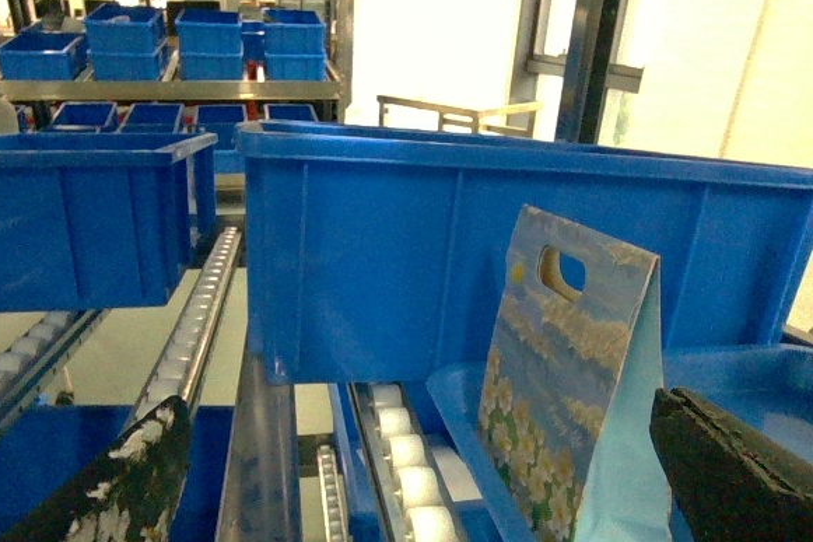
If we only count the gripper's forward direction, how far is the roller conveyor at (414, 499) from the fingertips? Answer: 14.0 centimetres forward.
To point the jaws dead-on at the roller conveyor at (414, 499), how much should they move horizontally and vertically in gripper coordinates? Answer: 1.3 centimetres right, then 20.1 centimetres down.
